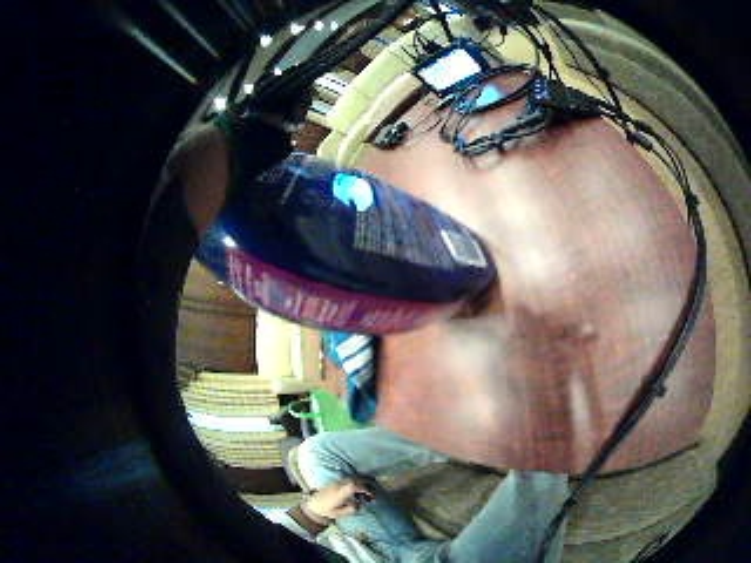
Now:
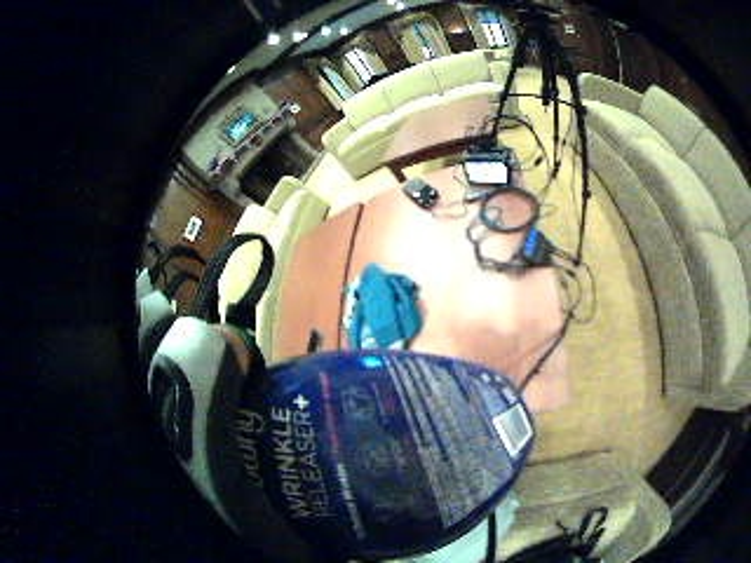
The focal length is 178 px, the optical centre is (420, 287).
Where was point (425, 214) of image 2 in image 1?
[400, 151]
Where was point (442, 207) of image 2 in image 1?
[413, 135]
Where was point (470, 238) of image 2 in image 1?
[446, 136]
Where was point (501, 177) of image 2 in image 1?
[469, 66]
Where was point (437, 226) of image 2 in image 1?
[412, 153]
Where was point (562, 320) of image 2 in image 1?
[665, 208]
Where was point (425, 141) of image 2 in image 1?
[400, 100]
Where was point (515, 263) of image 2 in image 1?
[527, 129]
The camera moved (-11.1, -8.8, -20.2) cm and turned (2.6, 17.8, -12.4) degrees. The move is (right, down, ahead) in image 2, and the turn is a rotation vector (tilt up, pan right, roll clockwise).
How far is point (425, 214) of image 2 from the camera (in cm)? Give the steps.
In image 1: (400, 151)
Lens distortion: too large to triangulate
Estimated depth ≈ 54.1 cm
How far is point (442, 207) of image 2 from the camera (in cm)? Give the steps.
In image 1: (413, 135)
Lens distortion: too large to triangulate
Estimated depth ≈ 52.3 cm
